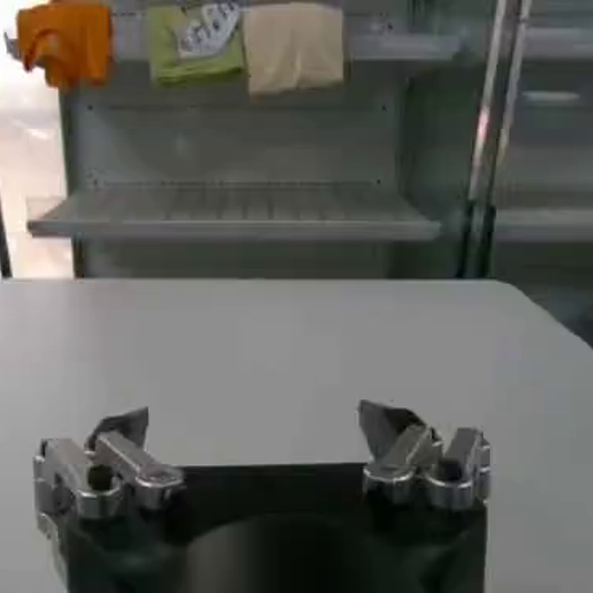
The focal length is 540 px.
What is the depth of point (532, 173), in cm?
146.9
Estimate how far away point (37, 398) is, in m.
0.403
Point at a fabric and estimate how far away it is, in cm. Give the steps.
Location: (290, 31)
Edges: (247, 50), (342, 45)
Size in the image = √((342 − 247)² + (50 − 45)²) = 95 px
Physical size ≈ 18.5 cm
Depth = focal length × physical size ÷ size in the image = 540 × 18.5 ÷ 95 = 105.2 cm
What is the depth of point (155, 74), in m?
1.044
